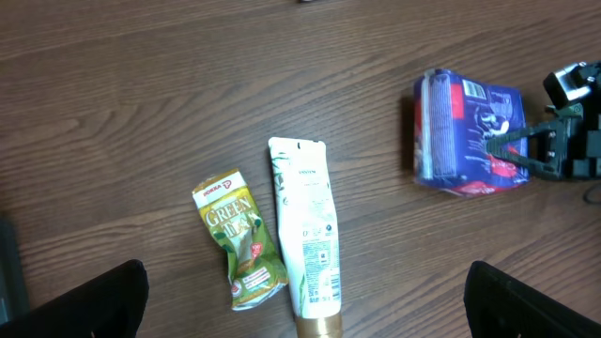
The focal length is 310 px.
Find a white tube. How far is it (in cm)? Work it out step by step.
Pixel: (307, 222)
Edges: (280, 240), (337, 234)
Apparent size = √((337 − 280)² + (240 − 234)²) = 57 px
Real size ≈ 5.9 cm
Depth = focal length × real size / apparent size = 310 × 5.9 / 57 = 32.1 cm
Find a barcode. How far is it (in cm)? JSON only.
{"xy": [472, 88], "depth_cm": 33.0}
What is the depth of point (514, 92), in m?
0.348
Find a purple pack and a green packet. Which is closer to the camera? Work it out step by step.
Purple pack: pixel (468, 111), depth ≈ 32.3 cm
Green packet: pixel (257, 276), depth ≈ 28.0 cm
Comparison: 28.0 < 32.3
Answer: green packet
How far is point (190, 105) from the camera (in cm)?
35.4
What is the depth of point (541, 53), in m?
0.427
